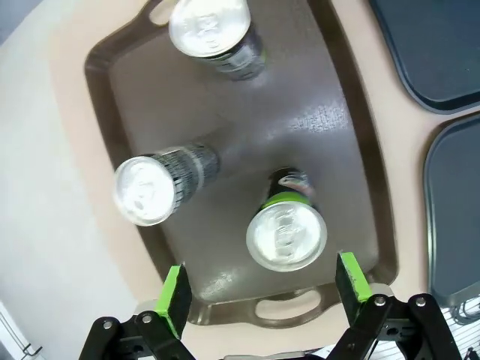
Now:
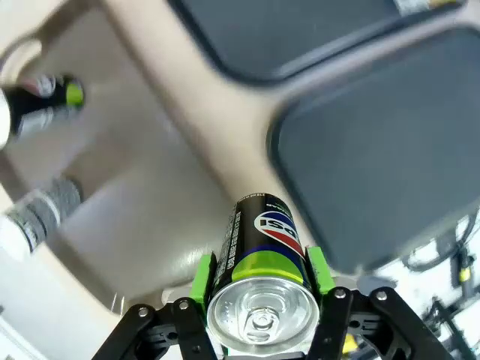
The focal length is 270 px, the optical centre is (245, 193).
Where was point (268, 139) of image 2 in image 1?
[422, 159]
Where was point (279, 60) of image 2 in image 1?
[443, 94]
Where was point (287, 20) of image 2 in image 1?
[452, 64]
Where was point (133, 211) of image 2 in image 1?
hidden
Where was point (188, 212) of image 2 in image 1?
[330, 215]
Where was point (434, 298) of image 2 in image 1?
[470, 349]
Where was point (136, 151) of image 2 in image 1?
[301, 138]
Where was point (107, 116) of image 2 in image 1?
[280, 93]
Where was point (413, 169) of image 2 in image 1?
out of view
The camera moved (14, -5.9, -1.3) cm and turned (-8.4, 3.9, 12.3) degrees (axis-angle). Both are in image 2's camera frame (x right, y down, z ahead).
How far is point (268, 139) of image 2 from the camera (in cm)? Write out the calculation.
Match in image 1: (422, 159)
Lens distortion: too large to triangulate
Depth ≈ 27.3 cm
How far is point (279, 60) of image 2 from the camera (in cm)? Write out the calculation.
Match in image 1: (443, 94)
Lens distortion: too large to triangulate
Depth ≈ 23.6 cm
